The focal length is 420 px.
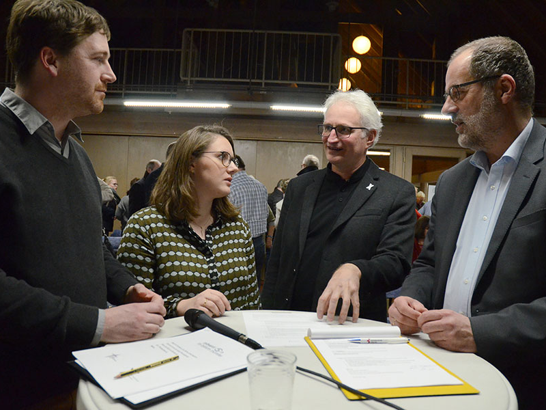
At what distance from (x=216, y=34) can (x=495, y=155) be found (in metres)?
9.34

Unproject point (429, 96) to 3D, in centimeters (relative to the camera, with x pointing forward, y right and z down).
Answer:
(1041, 383, -266)

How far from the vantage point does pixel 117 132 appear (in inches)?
407

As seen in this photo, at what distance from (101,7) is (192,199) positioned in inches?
431

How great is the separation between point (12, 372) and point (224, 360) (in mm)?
661

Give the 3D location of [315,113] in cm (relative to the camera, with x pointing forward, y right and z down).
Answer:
(968, 97, -209)

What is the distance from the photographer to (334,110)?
7.21ft

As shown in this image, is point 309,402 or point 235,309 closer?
point 309,402

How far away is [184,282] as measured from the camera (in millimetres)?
1773

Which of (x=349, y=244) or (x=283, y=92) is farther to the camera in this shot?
(x=283, y=92)

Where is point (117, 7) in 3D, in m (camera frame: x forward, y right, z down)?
(11.01, -4.03, -5.12)

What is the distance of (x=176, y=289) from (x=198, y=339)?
2.02 ft

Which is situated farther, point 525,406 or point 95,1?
point 95,1

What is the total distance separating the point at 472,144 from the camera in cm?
168

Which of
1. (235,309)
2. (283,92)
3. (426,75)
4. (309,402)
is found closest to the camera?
(309,402)

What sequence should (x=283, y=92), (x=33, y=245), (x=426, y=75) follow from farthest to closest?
(x=426, y=75), (x=283, y=92), (x=33, y=245)

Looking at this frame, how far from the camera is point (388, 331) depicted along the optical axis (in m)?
1.30

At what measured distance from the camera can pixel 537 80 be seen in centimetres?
1062

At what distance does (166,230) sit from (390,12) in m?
11.5

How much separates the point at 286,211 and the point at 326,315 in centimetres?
87

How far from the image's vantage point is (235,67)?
10.5 metres

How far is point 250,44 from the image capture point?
1026 cm

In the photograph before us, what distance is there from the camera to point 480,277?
1.47 meters
